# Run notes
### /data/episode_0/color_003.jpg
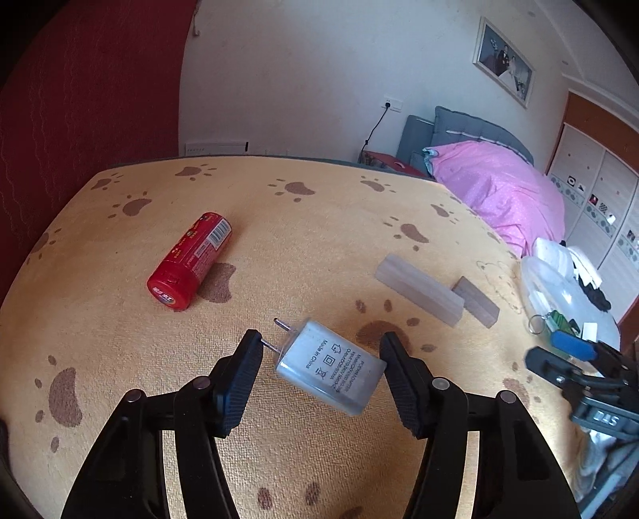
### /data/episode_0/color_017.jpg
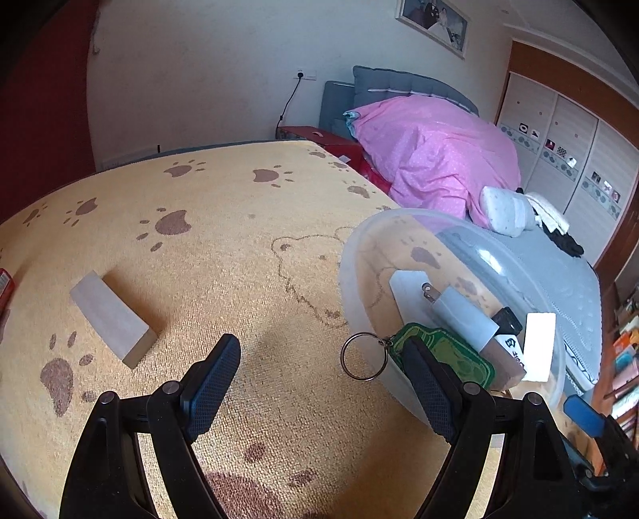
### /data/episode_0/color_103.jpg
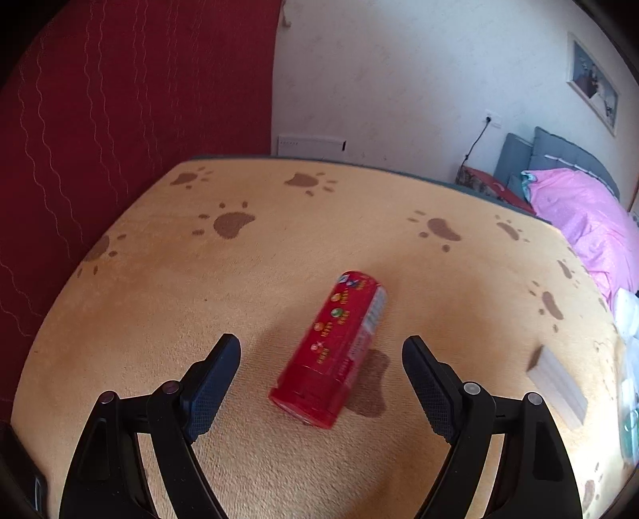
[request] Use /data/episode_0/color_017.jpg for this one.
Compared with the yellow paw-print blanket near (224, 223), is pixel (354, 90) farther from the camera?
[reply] yes
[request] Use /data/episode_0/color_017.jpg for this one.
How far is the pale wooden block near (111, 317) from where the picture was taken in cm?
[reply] Depth: 11.4 cm.
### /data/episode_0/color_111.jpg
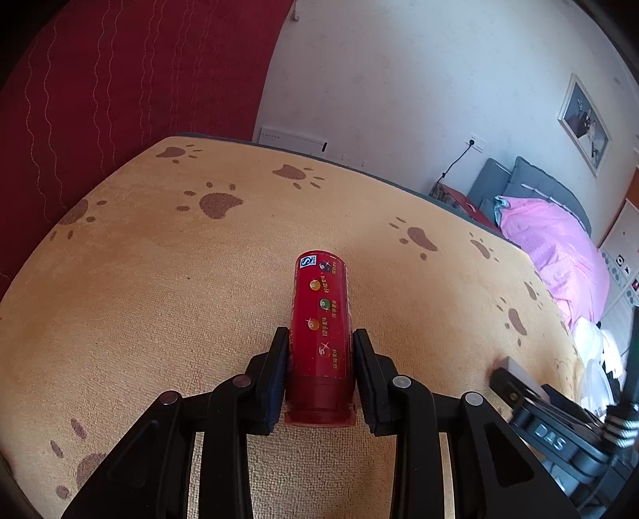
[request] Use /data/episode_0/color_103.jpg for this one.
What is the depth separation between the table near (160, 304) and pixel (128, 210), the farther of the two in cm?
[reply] By about 8.1 cm.
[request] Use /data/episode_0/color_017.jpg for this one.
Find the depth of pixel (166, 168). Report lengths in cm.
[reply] Looks like 29.4 cm.
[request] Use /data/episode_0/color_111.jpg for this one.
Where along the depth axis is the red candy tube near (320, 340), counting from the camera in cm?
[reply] About 10.1 cm.
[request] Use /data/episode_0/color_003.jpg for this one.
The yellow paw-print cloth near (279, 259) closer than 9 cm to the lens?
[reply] no
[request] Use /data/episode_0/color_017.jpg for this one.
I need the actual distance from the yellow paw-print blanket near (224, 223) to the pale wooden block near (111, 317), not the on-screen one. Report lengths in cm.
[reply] Around 13.7 cm.
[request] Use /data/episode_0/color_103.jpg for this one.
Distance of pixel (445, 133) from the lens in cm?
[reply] It's 122.9 cm away.
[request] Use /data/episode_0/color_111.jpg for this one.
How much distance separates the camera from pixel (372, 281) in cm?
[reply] Around 19.6 cm.
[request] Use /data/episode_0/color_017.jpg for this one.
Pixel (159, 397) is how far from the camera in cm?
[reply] It's 6.0 cm away.
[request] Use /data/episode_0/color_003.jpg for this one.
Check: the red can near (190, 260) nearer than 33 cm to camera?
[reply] yes
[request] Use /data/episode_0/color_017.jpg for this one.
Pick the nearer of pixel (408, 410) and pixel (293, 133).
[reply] Pixel (408, 410), I think.
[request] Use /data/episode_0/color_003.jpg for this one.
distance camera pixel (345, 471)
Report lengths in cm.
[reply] The camera is 10.3 cm from pixel (345, 471).
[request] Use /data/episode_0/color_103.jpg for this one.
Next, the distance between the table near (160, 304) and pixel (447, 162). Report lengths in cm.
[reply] It comes to 171.3 cm.
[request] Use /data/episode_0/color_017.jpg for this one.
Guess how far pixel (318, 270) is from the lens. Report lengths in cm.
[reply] Its depth is about 19.8 cm.
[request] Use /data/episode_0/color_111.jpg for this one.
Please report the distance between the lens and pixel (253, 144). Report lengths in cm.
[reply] 33.0 cm.
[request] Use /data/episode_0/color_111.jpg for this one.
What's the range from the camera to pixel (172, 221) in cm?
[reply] Roughly 17.5 cm from the viewpoint.
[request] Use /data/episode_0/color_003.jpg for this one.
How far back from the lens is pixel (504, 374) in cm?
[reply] Depth: 16.7 cm.
